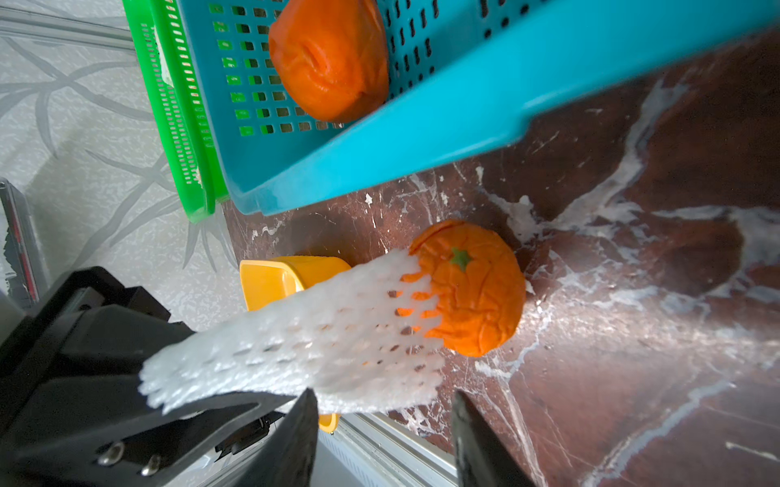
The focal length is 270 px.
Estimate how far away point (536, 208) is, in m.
0.143
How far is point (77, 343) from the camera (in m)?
0.100
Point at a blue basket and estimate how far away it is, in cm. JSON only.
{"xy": [491, 61], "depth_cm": 4.5}
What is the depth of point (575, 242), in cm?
13.3
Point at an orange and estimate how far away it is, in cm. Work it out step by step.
Position in the image: (326, 36)
Edges: (272, 61), (388, 61)
Apparent span = 388 - 272 = 116 px
Real span: about 6.8 cm
Depth = focal length * real span / apparent span = 270 * 6.8 / 116 = 15.8 cm
